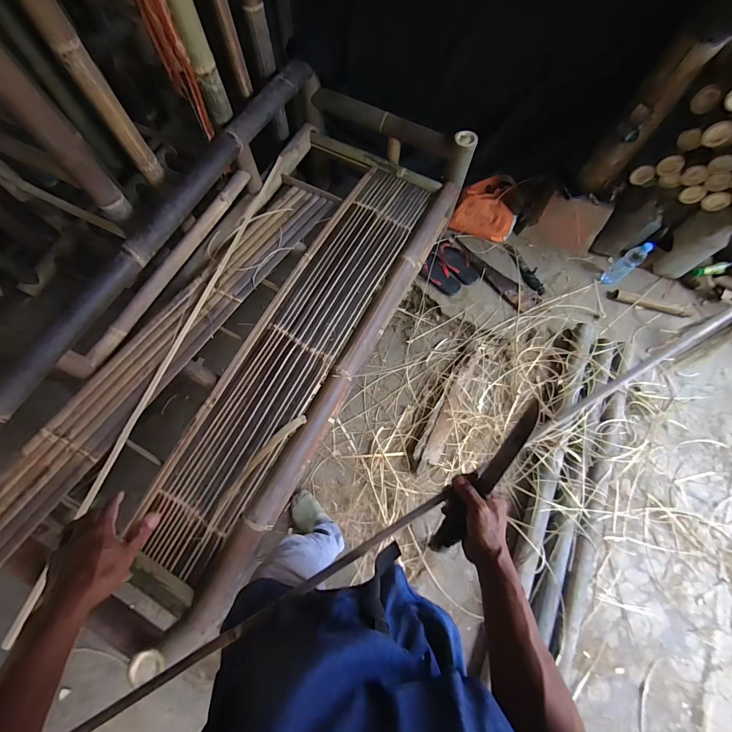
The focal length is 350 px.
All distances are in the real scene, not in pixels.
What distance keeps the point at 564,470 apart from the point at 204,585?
112.5 cm

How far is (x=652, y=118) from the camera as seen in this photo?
107.9cm

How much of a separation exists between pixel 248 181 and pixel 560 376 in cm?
128.3

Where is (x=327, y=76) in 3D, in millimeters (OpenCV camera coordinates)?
(-143, -1069, 1283)

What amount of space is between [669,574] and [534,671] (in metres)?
1.102

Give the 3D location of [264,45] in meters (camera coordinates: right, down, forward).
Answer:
(-0.296, -0.933, 1.013)

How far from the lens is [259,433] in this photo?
39.17 inches

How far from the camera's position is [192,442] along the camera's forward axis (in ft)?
3.248

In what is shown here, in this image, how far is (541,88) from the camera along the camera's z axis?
1.291 m

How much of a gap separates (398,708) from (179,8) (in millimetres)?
1247

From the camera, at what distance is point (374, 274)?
1.134 meters

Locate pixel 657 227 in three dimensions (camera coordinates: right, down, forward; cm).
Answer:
(110.4, -52.3, 131.7)

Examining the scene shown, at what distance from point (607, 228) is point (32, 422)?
2191 mm

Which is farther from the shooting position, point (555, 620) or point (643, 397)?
point (643, 397)

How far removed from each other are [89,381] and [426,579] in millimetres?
1168

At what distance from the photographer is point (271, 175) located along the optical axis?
1213 mm

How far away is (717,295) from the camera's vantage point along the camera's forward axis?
1.390 metres

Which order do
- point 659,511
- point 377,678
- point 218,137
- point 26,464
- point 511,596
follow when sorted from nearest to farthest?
point 377,678 → point 511,596 → point 26,464 → point 218,137 → point 659,511

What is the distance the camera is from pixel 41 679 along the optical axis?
332 millimetres

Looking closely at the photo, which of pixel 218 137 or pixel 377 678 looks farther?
pixel 218 137

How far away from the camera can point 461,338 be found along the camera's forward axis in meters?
1.407

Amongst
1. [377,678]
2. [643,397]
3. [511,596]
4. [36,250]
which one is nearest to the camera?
[377,678]

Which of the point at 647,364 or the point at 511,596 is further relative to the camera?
the point at 647,364
